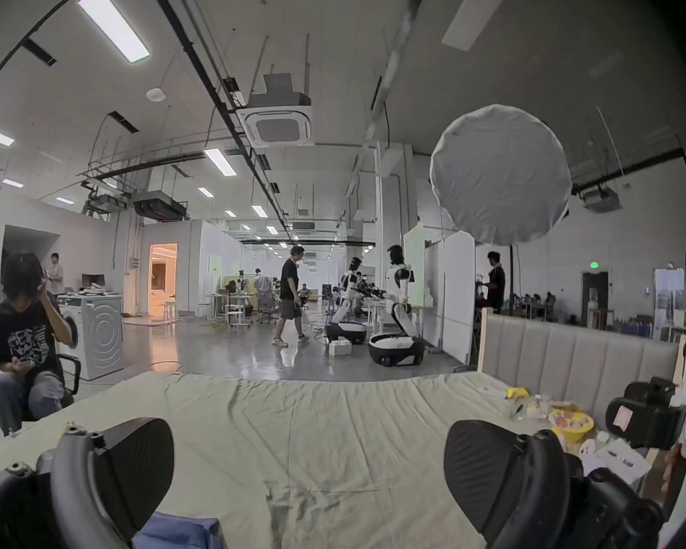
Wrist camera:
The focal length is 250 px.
### The spot at pixel (347,277) vs the spot at pixel (370,490), which is nearer the lens?
the spot at pixel (370,490)

### What is the distance between the spot at pixel (347,277) and the spot at pixel (370,490), measured point to point?
about 390 cm

### Which of the spot at pixel (422,286) or the spot at pixel (129,294) is the shorter distance from the camera?
the spot at pixel (422,286)

### From the camera, how far is the spot at pixel (233,222)?
about 770 cm

### distance camera the spot at pixel (137,330)
about 427 cm

### distance from the spot at pixel (137,330) to the spot at pixel (129,294)?
about 216 cm

### how far away is the spot at pixel (361,87) from the camera in this shot
about 450 cm

